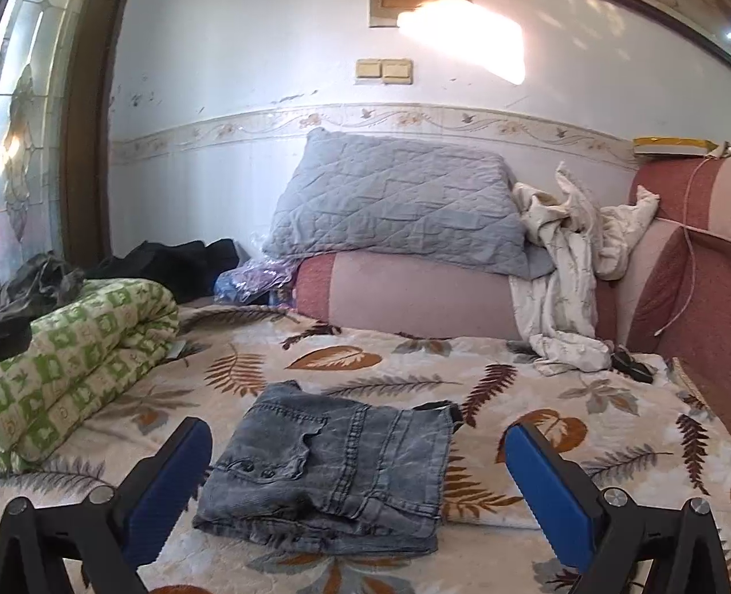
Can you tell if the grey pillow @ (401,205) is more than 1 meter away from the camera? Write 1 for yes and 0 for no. 0
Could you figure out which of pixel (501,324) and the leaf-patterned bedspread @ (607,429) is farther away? pixel (501,324)
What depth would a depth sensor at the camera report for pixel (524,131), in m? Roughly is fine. ~0.90 meters
